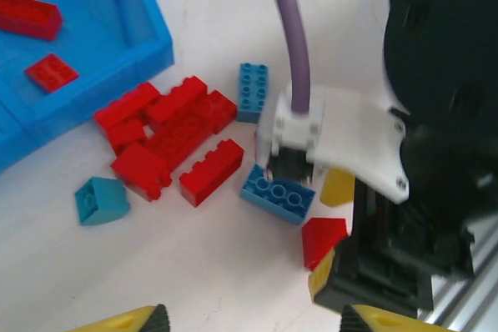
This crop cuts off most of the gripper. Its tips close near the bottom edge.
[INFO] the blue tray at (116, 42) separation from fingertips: 371 mm.
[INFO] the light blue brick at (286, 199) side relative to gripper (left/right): Right.
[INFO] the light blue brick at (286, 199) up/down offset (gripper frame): 58 mm down.
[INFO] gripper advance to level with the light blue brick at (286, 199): 202 mm.
